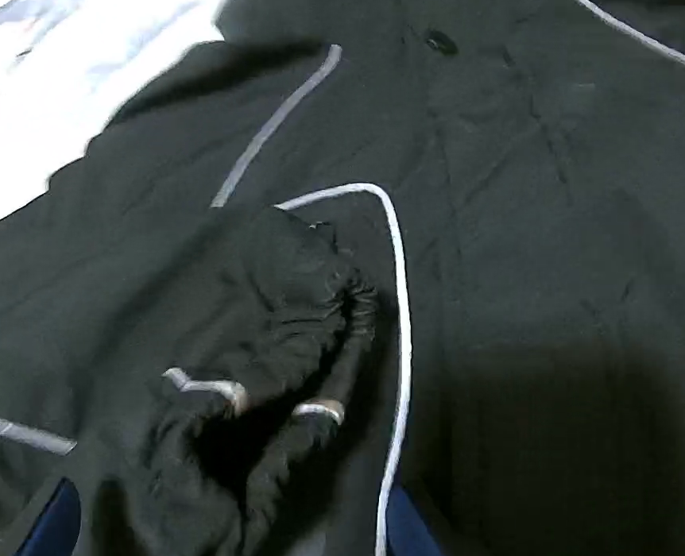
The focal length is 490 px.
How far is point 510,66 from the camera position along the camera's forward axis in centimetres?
17.9

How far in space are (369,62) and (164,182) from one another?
110mm

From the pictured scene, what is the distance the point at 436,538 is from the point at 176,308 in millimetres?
124

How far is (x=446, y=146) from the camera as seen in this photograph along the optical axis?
0.170 metres

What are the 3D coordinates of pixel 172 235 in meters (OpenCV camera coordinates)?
(-0.066, -0.018, 0.185)

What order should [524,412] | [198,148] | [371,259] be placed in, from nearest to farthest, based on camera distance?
1. [524,412]
2. [371,259]
3. [198,148]

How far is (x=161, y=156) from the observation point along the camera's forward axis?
0.746 ft

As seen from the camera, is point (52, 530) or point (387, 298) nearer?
point (52, 530)

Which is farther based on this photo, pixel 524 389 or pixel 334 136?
pixel 334 136

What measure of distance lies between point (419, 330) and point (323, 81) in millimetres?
128

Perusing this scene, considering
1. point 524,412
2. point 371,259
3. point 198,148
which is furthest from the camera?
point 198,148

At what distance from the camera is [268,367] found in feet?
0.445

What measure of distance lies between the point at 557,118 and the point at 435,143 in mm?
48

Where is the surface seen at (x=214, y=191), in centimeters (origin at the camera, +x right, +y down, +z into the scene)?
(-5.3, -3.8, 20.1)

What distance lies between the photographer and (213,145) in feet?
0.715

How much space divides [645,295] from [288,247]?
113 mm

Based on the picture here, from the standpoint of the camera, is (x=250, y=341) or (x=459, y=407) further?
(x=250, y=341)

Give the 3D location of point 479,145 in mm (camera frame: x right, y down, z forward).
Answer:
(50, -47, 165)

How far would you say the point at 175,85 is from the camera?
240mm

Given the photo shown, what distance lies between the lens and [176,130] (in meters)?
0.234

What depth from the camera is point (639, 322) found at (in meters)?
0.121

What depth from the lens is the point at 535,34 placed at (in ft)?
0.596

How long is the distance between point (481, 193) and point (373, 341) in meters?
0.061
